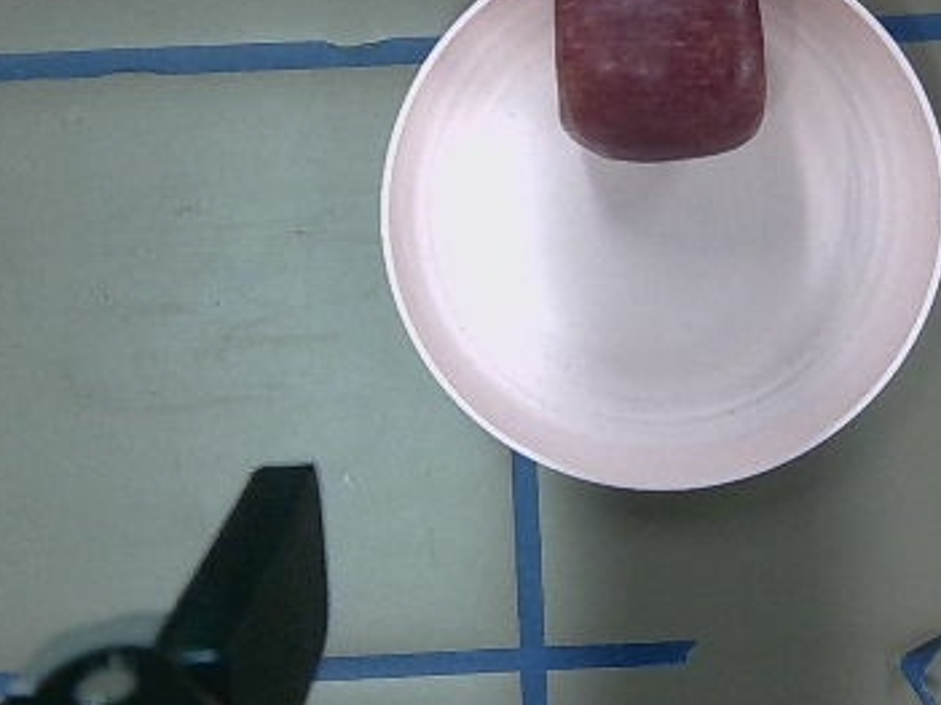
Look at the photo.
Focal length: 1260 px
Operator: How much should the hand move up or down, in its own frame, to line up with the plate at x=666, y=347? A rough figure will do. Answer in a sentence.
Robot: The up/down offset of the plate at x=666, y=347 from the tool axis, in the end effector's frame, is 3 inches down.
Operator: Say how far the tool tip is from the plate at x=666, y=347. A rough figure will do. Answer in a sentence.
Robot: The straight-line distance between the gripper tips and the plate at x=666, y=347 is 12 inches.
